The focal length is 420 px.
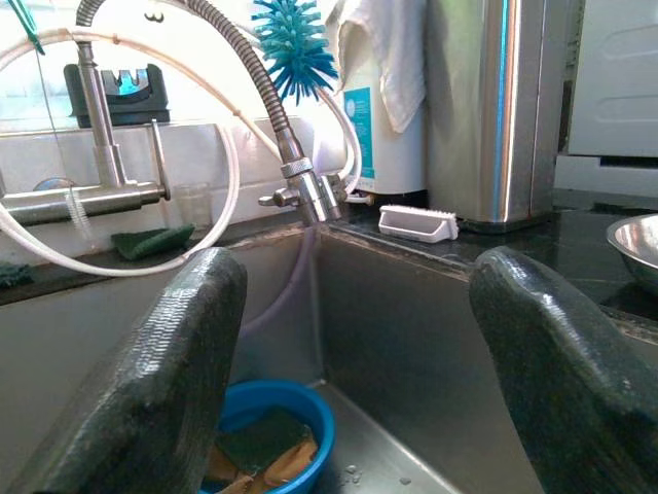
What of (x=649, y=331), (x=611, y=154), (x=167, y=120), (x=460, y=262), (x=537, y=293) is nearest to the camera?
(x=537, y=293)

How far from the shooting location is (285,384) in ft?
1.555

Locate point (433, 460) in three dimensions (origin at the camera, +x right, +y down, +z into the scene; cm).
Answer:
(10.0, 21.3, 40.1)

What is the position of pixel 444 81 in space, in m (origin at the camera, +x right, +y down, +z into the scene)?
(0.112, -0.161, 0.407)

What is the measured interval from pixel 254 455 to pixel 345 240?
0.242 m

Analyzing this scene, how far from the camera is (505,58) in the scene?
1.192ft

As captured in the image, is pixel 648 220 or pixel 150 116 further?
pixel 150 116

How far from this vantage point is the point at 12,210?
0.342m

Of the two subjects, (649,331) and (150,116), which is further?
(150,116)

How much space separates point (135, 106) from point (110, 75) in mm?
35

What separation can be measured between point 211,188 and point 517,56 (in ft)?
1.124

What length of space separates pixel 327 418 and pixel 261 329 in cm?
12.7

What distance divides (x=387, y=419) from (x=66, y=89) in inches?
18.51

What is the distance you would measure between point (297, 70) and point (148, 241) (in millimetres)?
207

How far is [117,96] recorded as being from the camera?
0.419 m

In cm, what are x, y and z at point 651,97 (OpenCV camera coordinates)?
(40.4, -18.5, 51.7)

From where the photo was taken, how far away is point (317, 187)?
319 mm

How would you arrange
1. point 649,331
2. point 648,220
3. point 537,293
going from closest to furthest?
point 537,293
point 649,331
point 648,220

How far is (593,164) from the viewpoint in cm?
57.8

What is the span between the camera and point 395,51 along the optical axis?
1.361 feet

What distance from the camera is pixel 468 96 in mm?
386

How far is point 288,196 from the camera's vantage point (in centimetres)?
30.6

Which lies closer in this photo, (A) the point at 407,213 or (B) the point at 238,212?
(A) the point at 407,213
